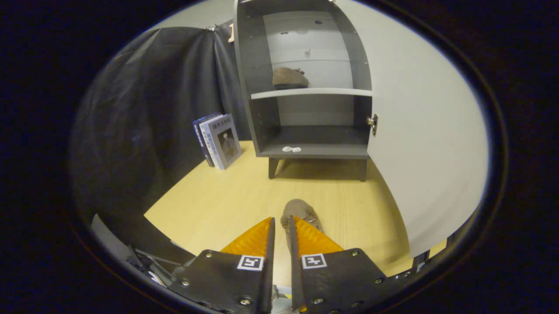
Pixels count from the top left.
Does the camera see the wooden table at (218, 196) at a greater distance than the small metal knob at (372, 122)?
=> yes
